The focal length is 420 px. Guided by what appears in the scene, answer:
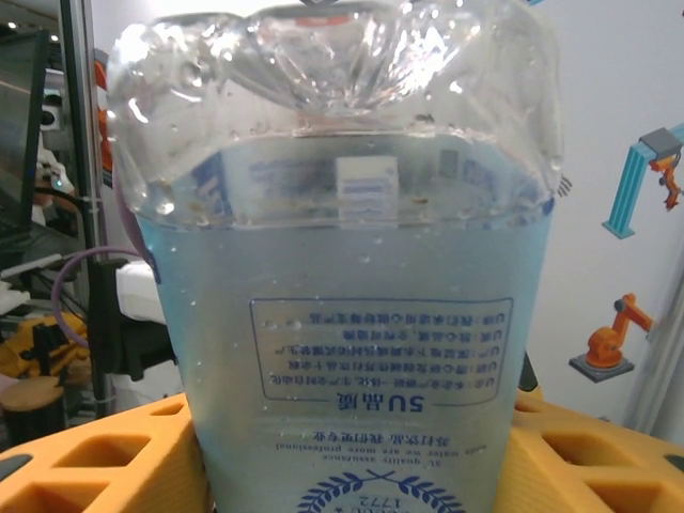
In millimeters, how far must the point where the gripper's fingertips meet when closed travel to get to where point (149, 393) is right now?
434

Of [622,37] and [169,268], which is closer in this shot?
[169,268]

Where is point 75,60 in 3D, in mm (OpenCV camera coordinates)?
(-389, -284, 606)

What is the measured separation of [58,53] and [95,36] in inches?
2.30

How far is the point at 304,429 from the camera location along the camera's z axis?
0.217 feet

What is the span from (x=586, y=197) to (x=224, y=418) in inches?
30.35

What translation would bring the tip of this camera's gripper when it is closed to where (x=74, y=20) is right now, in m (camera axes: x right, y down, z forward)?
(-0.380, -0.365, 0.494)

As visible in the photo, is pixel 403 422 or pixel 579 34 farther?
pixel 579 34

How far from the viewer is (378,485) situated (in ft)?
0.223

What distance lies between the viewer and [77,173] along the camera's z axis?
65.7 centimetres

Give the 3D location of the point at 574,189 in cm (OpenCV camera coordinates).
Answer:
(38.5, -11.0, 69.6)

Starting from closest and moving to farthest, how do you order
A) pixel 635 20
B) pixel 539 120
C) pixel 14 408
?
pixel 539 120 < pixel 635 20 < pixel 14 408

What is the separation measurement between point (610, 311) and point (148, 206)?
2.875ft

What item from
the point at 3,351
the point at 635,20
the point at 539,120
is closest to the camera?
the point at 539,120

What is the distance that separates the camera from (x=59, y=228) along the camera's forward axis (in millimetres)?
695

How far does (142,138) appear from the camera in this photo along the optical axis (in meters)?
0.061

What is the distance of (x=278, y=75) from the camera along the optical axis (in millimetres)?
58

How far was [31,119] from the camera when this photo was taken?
23.51 inches

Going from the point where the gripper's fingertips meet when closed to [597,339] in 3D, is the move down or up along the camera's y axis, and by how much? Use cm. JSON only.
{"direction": "down", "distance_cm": 12.2}

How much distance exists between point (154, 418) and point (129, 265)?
37.0cm

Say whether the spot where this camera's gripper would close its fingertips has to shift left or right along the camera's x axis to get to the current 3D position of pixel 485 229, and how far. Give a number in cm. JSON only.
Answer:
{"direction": "right", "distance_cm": 1.8}

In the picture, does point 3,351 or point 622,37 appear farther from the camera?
point 3,351

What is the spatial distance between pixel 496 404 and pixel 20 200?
2.491 feet

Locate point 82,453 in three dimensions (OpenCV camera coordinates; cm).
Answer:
(-4.3, 3.3, 6.8)

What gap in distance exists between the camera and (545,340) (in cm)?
78.0

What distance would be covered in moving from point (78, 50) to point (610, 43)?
787 millimetres

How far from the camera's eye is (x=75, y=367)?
85.4cm
